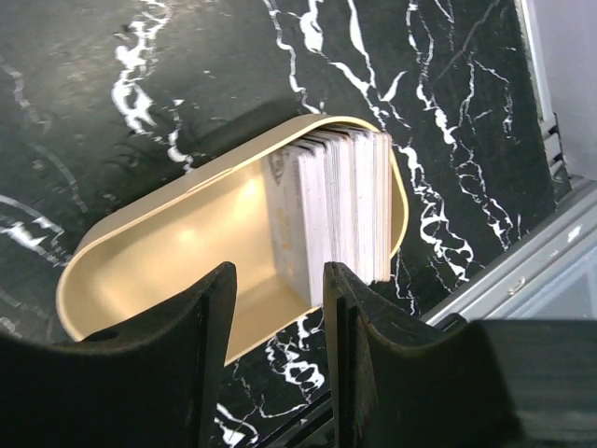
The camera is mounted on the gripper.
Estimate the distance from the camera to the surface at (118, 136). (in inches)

7.6 inches

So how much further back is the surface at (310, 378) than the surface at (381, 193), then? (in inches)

4.4 inches

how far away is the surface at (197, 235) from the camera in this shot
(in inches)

8.7 inches

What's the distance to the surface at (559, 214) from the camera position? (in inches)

13.5 inches

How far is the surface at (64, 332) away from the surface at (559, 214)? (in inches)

16.2 inches

